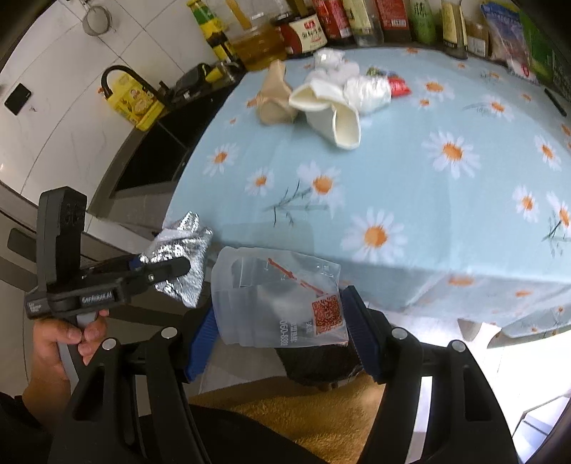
1. Compute the norm of the vector from the spot at (270, 318) to the spot at (390, 200). Answer in inches. Number only.
5.9
2. From this vantage point, how far off is the spot at (284, 107), in inches? Number only.
9.4
3. Next: the spot at (145, 337) or the spot at (377, 173), which is closer to the camera?
spot at (377, 173)
4. Could you check which is nearer to the camera, the spot at (390, 200) or the spot at (282, 298)?
spot at (282, 298)
5. Is the spot at (270, 318) set back farther from the camera than the spot at (438, 367)?
yes
6. How far is the spot at (438, 367) located from the spot at (145, 337), in inches? Number only.
40.3
7. What's the distance between the spot at (282, 298) and the spot at (284, 107), in inches? Number only.
9.2
